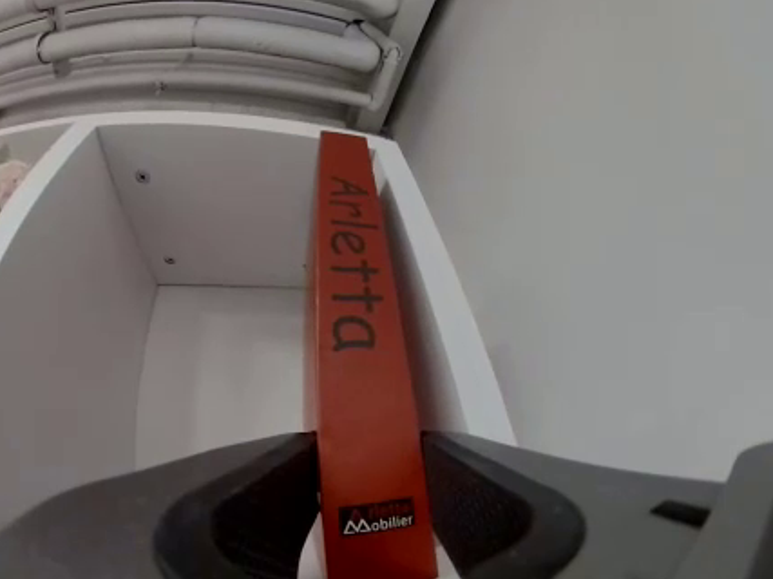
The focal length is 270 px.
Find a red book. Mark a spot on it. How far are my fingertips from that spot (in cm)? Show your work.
Where the fingertips would meet: pixel (388, 416), depth ≈ 11.0 cm
Red book: pixel (361, 400), depth ≈ 10.1 cm
Forward = object depth - fingertip depth = 10.1 - 11.0 = -0.9 cm
Right of the fingertips ≈ -1.1 cm
Down from the fingertips ≈ -1.1 cm
Total distance = √(forward² + right² + down²) = √((-0.9)² + (-1.1)² + (-1.1)²) = 1.8 cm
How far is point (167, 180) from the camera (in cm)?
22.7
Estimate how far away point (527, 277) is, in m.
0.472
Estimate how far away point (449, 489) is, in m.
0.072
